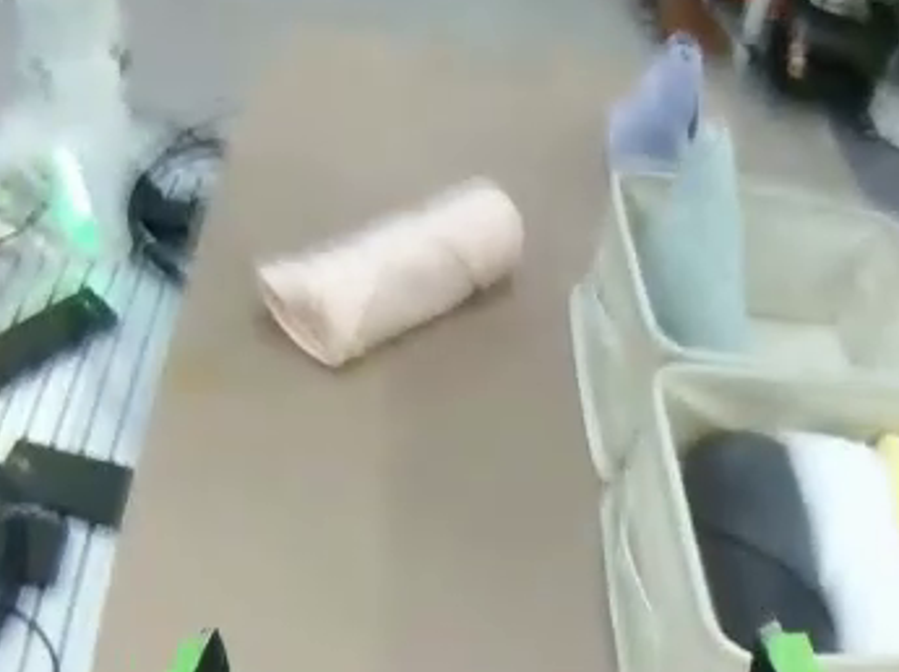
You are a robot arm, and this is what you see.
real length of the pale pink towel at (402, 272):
9 inches.
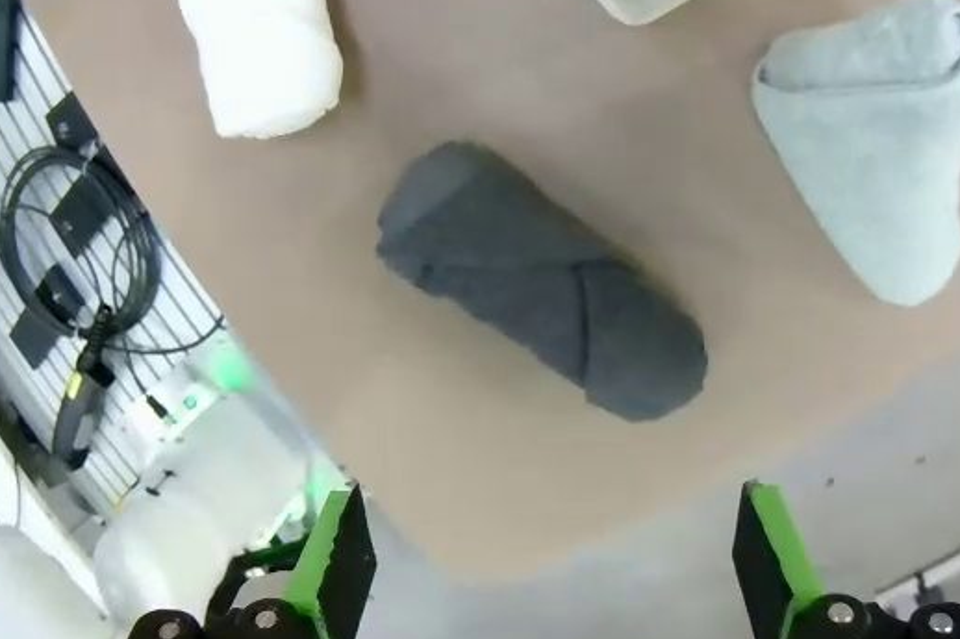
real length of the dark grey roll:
8 inches.
